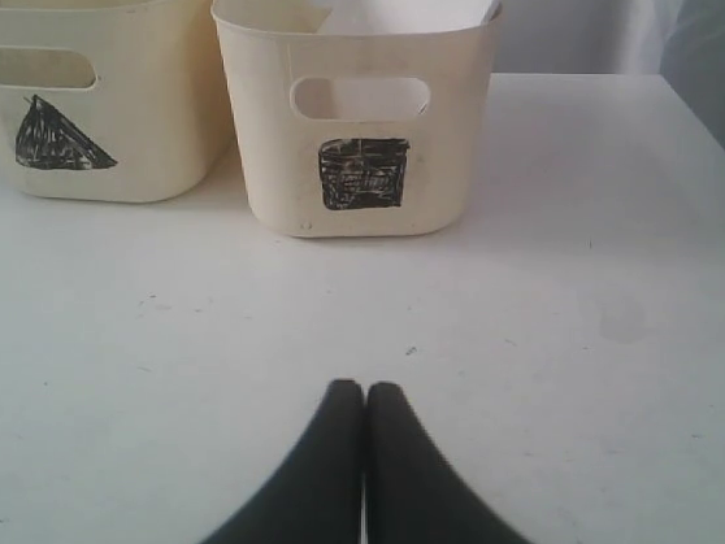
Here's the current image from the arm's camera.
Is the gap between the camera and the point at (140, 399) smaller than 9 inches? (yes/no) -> No
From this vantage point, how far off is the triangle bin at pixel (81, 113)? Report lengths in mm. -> 422 millimetres
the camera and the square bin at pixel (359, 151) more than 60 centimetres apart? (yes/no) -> No
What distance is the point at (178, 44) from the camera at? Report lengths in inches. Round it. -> 16 inches
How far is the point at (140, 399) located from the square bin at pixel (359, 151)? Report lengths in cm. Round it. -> 19 centimetres
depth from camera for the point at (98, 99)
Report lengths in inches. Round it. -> 16 inches
